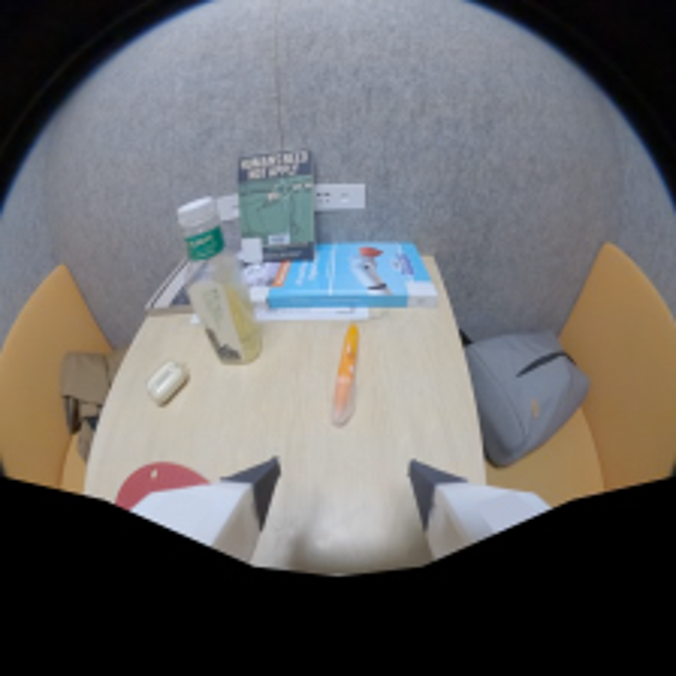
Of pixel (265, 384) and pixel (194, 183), pixel (265, 384) is lower.
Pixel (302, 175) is eighteen centimetres above the table.
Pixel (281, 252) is four centimetres above the table.
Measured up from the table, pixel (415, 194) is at fourteen centimetres.
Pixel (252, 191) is sixteen centimetres above the table.
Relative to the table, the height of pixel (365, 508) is zero centimetres.
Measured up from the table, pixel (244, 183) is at eighteen centimetres.
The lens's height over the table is twenty-four centimetres.
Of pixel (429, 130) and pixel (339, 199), pixel (429, 130) is higher.
